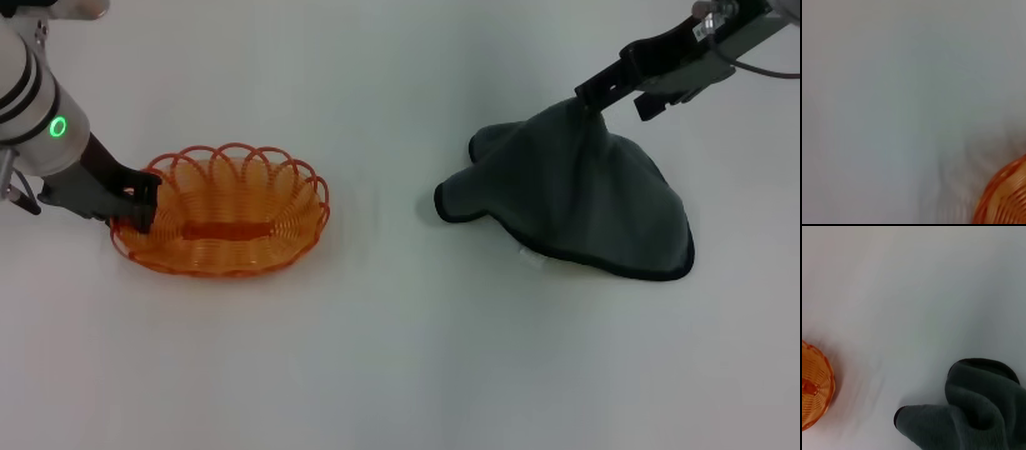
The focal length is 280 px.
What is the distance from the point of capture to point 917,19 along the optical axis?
20.6 cm

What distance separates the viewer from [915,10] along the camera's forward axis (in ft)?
0.68

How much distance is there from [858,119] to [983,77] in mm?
93

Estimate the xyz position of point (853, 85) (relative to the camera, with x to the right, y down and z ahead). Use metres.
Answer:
(-0.044, -0.020, 0.208)

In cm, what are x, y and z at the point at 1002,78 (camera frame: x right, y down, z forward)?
(6.0, -2.3, 19.6)

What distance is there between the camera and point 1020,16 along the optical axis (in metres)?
0.20

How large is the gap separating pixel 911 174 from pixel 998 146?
0.206 feet

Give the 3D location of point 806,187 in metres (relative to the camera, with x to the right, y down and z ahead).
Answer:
(-0.077, 0.054, 0.205)

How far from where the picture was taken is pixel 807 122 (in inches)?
8.24

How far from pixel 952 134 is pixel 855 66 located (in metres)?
0.09

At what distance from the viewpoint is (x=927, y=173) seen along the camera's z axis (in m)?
0.20

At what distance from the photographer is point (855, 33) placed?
211 mm

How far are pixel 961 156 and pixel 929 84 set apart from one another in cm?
5.5

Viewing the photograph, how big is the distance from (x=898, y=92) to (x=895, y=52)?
3.0 centimetres

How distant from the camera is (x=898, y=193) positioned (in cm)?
19.9

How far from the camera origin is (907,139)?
0.20 metres

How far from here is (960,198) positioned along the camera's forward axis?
0.639 ft

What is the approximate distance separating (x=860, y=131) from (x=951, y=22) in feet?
0.33
